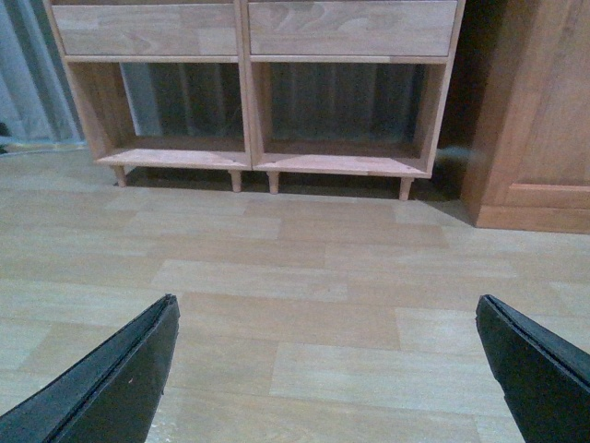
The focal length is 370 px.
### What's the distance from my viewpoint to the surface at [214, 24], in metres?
Approx. 1.033 metres

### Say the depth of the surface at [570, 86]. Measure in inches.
Approx. 34.8 inches

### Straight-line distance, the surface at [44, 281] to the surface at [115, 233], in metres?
Approx. 0.226 metres

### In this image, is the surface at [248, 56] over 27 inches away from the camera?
Yes

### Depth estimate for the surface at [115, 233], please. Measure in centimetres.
Approx. 107.1 centimetres

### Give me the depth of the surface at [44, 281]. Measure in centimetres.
Approx. 90.2 centimetres

